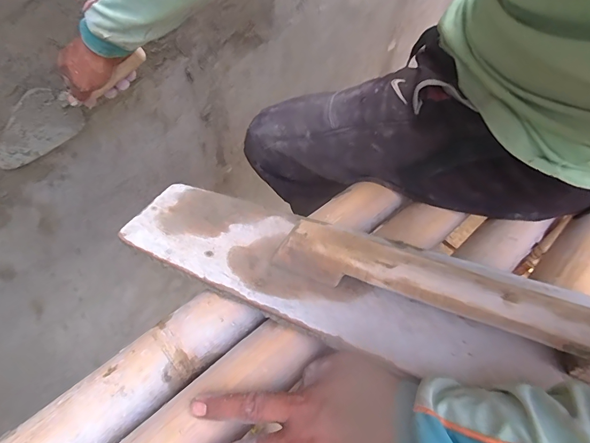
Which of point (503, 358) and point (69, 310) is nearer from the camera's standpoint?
point (503, 358)

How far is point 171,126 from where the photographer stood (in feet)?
2.758

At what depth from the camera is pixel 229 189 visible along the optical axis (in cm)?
112.1

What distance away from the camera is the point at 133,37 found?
0.452m

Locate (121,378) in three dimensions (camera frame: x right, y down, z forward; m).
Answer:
(-0.147, 0.133, 0.312)

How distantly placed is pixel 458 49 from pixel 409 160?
0.436ft

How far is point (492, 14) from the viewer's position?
14.24 inches

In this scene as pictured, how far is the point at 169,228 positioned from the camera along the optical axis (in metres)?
0.414

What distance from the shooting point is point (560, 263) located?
1.356 feet

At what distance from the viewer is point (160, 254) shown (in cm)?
38.8

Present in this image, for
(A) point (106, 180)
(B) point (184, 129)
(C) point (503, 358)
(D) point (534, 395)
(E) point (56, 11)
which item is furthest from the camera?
(B) point (184, 129)

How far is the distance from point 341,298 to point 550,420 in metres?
0.178

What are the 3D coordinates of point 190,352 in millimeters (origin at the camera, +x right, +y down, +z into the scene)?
(-95, 119, 333)

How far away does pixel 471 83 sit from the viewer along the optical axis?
0.400 meters

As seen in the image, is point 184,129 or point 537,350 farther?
point 184,129

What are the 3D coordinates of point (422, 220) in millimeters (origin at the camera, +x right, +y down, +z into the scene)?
(157, -1, 454)

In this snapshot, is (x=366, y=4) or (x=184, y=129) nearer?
(x=184, y=129)

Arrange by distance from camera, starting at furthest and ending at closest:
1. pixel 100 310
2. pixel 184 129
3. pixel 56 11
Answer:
pixel 100 310, pixel 184 129, pixel 56 11

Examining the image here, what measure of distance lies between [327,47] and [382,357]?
3.544 ft

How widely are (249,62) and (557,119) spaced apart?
75.8cm

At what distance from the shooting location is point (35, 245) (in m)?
0.735

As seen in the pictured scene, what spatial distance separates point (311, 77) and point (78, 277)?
873 mm

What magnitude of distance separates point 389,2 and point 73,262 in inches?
52.03
